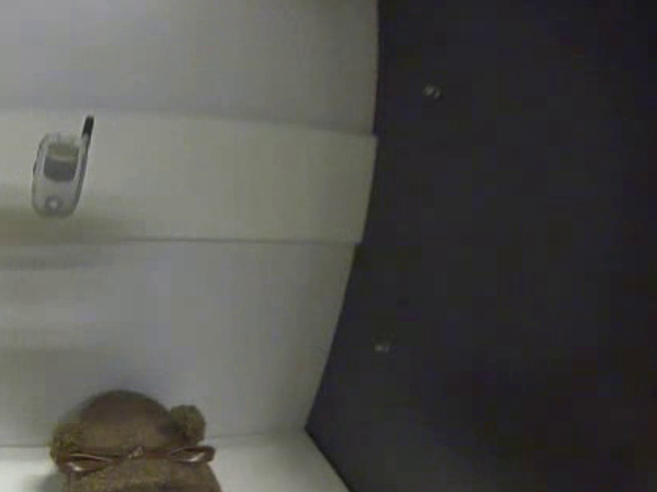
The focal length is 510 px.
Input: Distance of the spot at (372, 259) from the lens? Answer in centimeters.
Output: 30.5
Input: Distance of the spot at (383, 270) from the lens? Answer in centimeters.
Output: 29.4
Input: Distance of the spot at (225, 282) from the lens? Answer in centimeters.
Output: 28.4
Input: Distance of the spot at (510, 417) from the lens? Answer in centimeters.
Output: 20.3
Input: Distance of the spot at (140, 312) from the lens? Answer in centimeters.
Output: 26.5
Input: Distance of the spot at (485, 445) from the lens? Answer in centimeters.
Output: 21.2
